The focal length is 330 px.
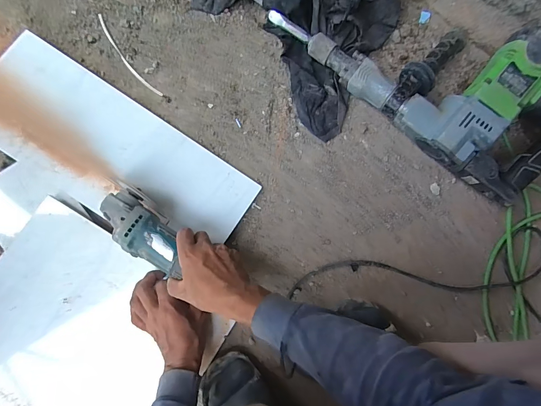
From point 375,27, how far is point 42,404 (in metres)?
0.901

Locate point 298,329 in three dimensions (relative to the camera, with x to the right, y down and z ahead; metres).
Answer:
(0.033, 0.144, 0.359)

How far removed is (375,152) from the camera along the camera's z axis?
2.110 ft

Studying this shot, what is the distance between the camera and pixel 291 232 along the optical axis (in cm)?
60.3

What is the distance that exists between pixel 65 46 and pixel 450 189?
78.2 centimetres

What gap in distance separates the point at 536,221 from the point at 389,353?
53.8 cm

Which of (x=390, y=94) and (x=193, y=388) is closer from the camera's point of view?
(x=193, y=388)

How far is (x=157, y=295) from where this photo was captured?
19.85 inches

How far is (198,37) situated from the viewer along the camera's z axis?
2.191 ft

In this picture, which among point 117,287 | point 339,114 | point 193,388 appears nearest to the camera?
point 193,388

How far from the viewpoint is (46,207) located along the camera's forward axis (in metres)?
0.557

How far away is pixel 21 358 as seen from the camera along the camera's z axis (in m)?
0.519

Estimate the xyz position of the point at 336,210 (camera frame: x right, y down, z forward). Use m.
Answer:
(0.126, 0.016, 0.613)

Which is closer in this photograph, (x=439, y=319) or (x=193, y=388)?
(x=193, y=388)

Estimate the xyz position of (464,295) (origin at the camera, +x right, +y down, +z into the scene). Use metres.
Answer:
(0.367, 0.175, 0.595)

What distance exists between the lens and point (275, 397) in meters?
0.546

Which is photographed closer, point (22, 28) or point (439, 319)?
point (439, 319)

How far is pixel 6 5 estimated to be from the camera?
66.3 centimetres

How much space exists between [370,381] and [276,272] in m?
0.295

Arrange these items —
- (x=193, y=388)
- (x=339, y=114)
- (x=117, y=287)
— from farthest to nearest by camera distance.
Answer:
1. (x=339, y=114)
2. (x=117, y=287)
3. (x=193, y=388)

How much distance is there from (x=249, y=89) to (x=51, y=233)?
431 mm

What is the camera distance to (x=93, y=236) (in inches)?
21.74

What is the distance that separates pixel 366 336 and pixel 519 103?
1.613ft
